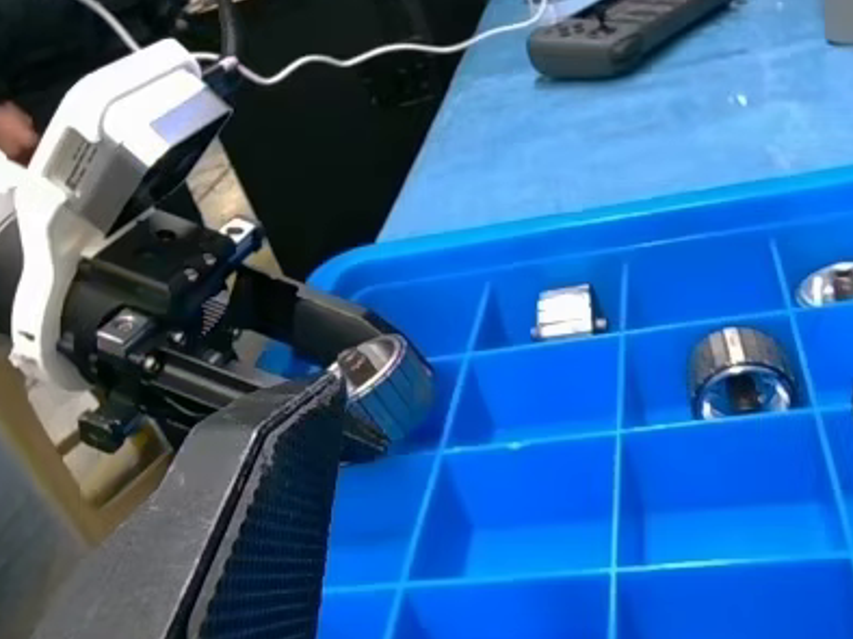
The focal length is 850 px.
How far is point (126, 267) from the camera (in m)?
0.257
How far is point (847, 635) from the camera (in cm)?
19.4
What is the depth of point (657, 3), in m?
0.661
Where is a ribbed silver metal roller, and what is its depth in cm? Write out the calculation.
Location: (741, 369)
Endpoints: (688, 378), (789, 364)
Span in the image = sqrt((789 - 688)^2 + (378 - 364)^2) = 102 px
Physical span: about 3.0 cm
Distance from the camera = focal length * physical span / span in the image = 850 * 3.0 / 102 = 25.0 cm
